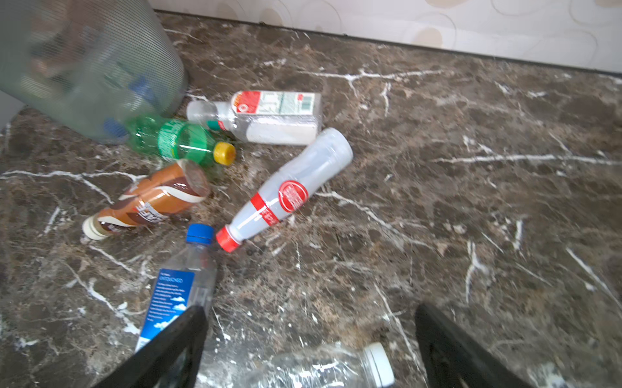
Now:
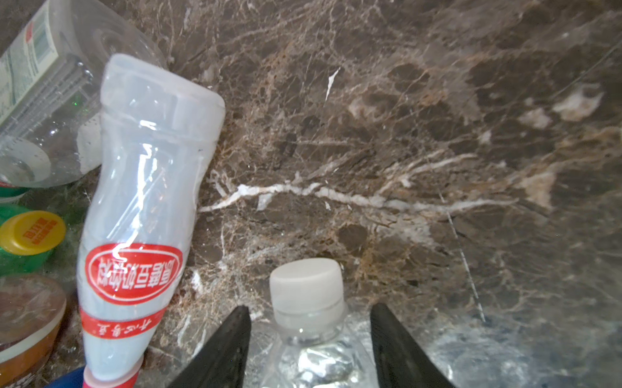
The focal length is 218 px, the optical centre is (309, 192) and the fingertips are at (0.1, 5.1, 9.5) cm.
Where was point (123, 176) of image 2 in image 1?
[312, 160]
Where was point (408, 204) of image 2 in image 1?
[399, 232]
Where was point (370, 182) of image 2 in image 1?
[388, 218]
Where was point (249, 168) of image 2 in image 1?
[341, 187]
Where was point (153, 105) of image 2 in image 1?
[338, 148]
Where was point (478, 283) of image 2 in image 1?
[413, 270]
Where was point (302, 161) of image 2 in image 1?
[365, 197]
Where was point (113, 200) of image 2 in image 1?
[303, 166]
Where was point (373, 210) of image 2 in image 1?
[386, 229]
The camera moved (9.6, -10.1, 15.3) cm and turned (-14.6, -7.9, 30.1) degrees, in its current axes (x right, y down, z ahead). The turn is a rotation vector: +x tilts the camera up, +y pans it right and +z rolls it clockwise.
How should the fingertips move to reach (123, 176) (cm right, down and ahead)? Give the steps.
Same point in image 1: (312, 160)
Lens distortion: small
With the camera's turn undone = (312, 160) rotated by (14.6, 7.9, -30.1) degrees = (309, 97)
Shift in x = 309 - 123 = 186 px
Pixels from centre = 309 - 309 = 0 px
Depth = (focal length × move right - pixels from centre × move ahead) / shift = (218 × 9.6 - 0 × 15.3) / 186 = (2092.8 - 0) / 186 = 2092.8 / 186 = 11.3 cm
Right of the camera = (x - centre x) × depth / focal length = (123 - 309) × 11.3 / 218 = -9.6 cm
Down from the camera = (y - centre y) × depth / focal length = (176 - 192) × 11.3 / 218 = -0.8 cm
From the fingertips = (right, down, depth) - fingertips = (-9.6, -0.8, 11.3) - (0.1, 5.1, 9.5) = (-9.7, -5.9, 1.8) cm
Would the fingertips close on that exact spot? no
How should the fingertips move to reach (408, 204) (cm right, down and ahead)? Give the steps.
Same point in image 1: (399, 232)
Lens distortion: small
With the camera's turn undone = (399, 232) rotated by (14.6, 7.9, -30.1) degrees = (431, 116)
Shift in y = 116 - 204 = -88 px
Pixels from centre = 116 - 192 = -76 px
Depth = (focal length × move down - pixels from centre × move ahead) / shift = (218 × (-10.1) - (-76) × 15.3) / (-88) = (-2201.8 - (-1162.8)) / (-88) = -1039 / (-88) = 11.8 cm
Right of the camera = (x - centre x) × depth / focal length = (408 - 309) × 11.8 / 218 = 5.4 cm
Down from the camera = (y - centre y) × depth / focal length = (204 - 192) × 11.8 / 218 = 0.6 cm
From the fingertips = (right, down, depth) - fingertips = (5.4, 0.6, 11.8) - (0.1, 5.1, 9.5) = (5.3, -4.5, 2.3) cm
Would the fingertips close on that exact spot? no
